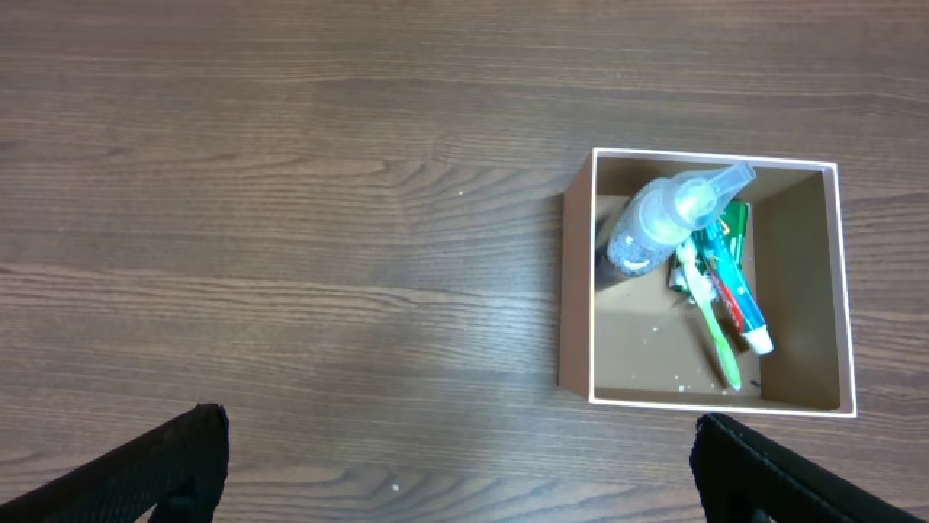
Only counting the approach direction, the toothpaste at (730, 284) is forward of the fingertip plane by 0.276 metres.
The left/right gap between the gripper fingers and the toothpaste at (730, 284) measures 0.222 metres right.
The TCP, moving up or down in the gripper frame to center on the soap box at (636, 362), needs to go 0.197 metres down.
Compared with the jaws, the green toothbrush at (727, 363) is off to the right.
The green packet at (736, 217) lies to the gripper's right.
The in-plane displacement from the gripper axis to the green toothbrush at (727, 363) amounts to 0.225 metres right and 0.183 metres down.
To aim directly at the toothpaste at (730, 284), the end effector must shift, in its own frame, down.
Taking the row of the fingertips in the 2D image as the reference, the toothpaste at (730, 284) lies above it.
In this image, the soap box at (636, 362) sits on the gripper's right.
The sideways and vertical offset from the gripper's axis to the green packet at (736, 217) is 0.244 metres right and 0.077 metres down.
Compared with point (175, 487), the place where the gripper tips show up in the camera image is higher.
